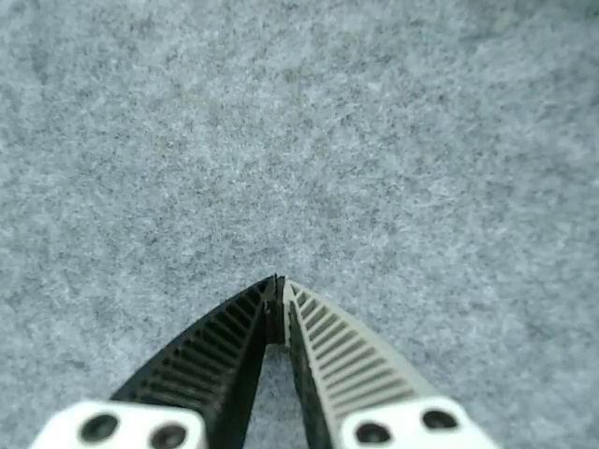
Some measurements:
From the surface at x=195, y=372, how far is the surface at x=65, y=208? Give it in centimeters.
8 cm
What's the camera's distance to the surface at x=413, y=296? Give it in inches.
5 in
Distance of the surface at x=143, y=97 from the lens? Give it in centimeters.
12 cm
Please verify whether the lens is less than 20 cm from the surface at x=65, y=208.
Yes
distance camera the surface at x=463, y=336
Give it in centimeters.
11 cm
